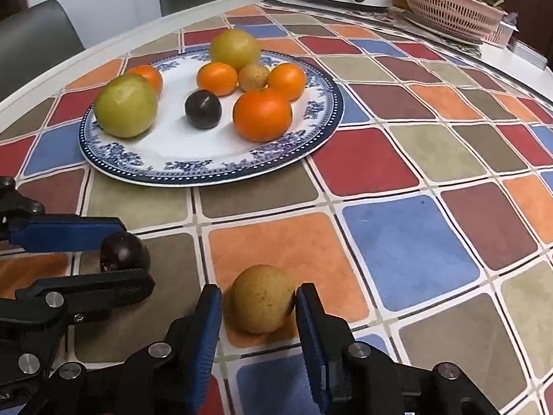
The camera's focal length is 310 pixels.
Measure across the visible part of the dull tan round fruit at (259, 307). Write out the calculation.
Physical span ≈ 2.9 cm
Edge pixels: (256, 333), (267, 264)
Apparent span = √((267 − 256)² + (333 − 264)²) = 70 px
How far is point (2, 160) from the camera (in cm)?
21.1
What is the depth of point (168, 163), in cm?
18.1
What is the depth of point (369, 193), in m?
0.18
